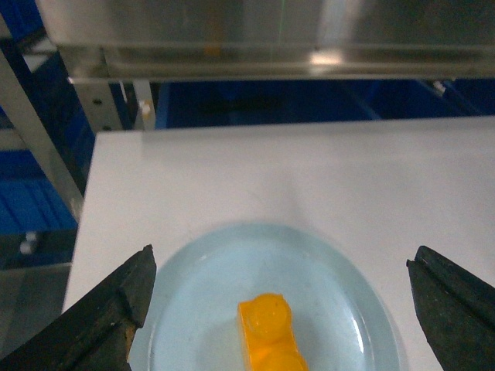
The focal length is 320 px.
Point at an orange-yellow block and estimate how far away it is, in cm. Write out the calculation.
Location: (264, 317)
Opposite edges: (241, 339), (292, 331)
Apparent size = sqrt((292 - 241)^2 + (339 - 331)^2) = 52 px
Real size ≈ 3.1 cm
Depth = focal length * real size / apparent size = 320 * 3.1 / 52 = 19.1 cm
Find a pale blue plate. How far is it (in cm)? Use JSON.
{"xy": [240, 262], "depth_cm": 25.5}
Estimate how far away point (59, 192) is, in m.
0.540
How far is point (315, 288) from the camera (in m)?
0.247
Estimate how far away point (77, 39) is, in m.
0.242
